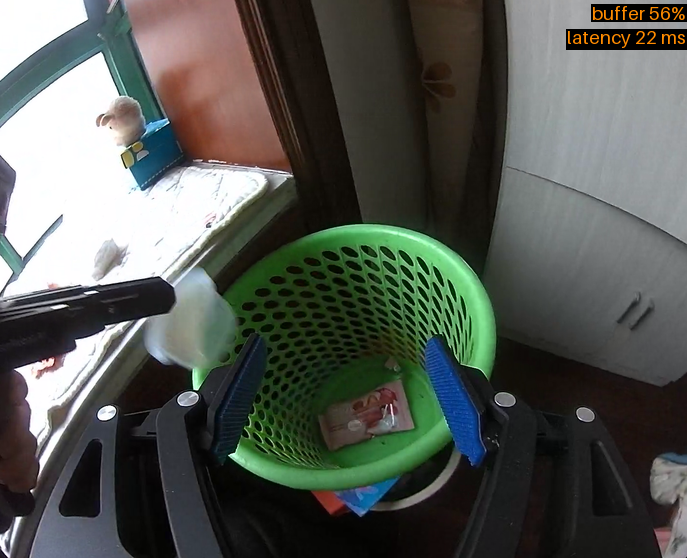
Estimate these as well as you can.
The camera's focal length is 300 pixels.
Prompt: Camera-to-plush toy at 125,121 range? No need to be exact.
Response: 361 mm.

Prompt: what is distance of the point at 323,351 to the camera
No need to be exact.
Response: 428 mm.

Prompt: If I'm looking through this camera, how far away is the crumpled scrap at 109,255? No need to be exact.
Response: 306 mm.

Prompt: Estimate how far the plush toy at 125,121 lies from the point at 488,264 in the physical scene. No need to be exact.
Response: 739 mm.

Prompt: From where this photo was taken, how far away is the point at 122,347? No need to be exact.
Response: 224 mm.

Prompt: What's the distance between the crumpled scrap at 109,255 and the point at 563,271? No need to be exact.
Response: 729 mm.

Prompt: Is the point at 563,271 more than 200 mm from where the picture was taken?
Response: Yes.

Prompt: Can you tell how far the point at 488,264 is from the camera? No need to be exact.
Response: 554 mm.

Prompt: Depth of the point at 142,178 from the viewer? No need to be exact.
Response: 434 mm.

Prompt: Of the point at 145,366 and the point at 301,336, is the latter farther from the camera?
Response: Yes.

